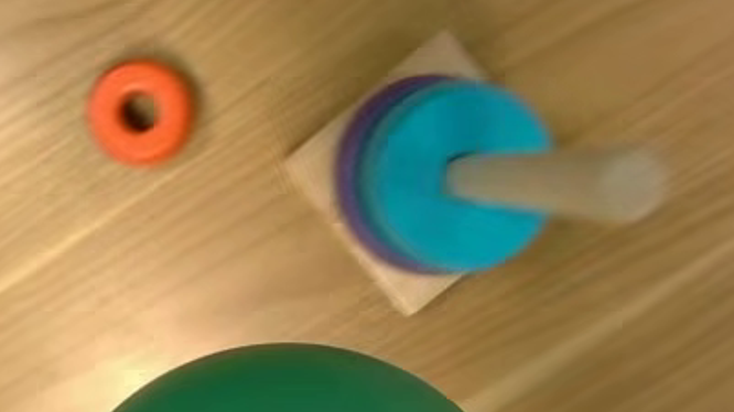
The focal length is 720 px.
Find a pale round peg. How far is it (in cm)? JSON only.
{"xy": [614, 185], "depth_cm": 12.7}
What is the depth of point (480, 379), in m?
0.33
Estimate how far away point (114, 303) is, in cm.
31.9
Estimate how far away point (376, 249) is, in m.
0.27
